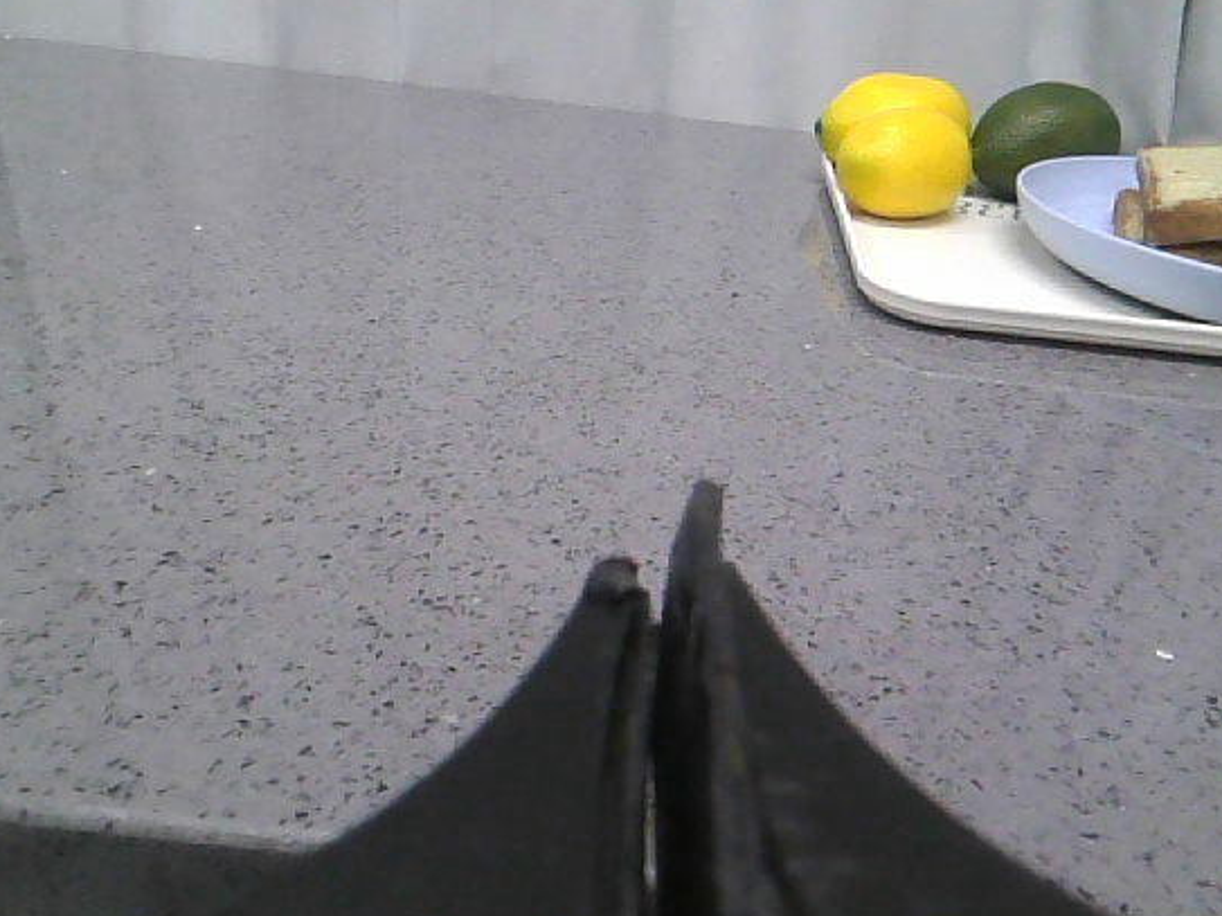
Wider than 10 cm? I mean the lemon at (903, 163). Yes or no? No
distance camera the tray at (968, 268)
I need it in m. Approximately 0.509 m
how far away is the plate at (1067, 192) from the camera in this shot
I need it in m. Approximately 0.588 m
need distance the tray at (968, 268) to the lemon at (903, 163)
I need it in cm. Approximately 6.8 cm
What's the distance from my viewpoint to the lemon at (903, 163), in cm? Approximately 54.1 cm
